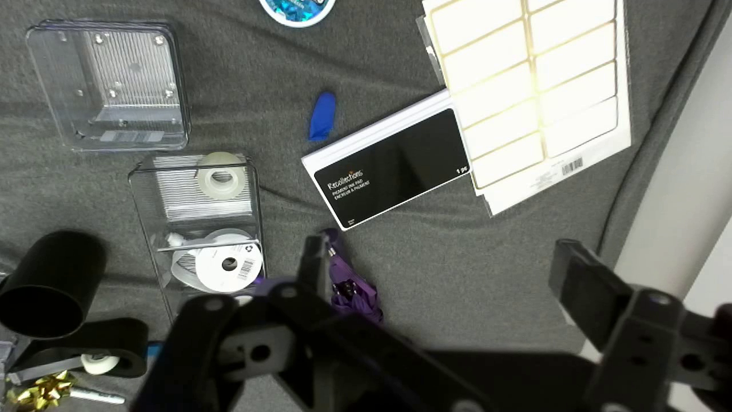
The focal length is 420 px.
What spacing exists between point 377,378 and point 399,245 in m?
0.514

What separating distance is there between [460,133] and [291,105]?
7.89 inches

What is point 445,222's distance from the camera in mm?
586

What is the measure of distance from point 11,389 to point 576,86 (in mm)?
827

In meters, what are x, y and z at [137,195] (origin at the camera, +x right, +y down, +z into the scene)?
(-0.267, -0.014, 0.486)

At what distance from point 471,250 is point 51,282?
516 mm

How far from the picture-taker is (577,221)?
25.16 inches

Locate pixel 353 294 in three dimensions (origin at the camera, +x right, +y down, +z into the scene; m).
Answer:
(-0.022, 0.124, 0.596)

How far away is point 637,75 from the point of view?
0.515 m

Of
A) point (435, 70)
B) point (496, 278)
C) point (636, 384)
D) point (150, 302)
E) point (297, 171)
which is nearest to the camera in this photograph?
point (636, 384)

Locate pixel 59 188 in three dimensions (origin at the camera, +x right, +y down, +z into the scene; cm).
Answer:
(-34.4, -2.2, 46.8)

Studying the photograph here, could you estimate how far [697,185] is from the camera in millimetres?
571

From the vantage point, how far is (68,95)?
0.391 m

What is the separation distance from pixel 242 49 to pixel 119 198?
0.762 ft

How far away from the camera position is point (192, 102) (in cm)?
43.7

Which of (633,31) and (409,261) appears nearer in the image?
(633,31)

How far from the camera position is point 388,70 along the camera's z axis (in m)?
0.450

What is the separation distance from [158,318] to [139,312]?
28mm

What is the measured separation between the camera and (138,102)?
1.359ft

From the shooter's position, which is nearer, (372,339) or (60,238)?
(372,339)

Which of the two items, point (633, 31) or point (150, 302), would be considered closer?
point (633, 31)

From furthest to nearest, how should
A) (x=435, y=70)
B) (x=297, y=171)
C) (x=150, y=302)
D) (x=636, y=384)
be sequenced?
(x=150, y=302) > (x=297, y=171) > (x=435, y=70) > (x=636, y=384)

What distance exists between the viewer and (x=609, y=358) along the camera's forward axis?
85mm
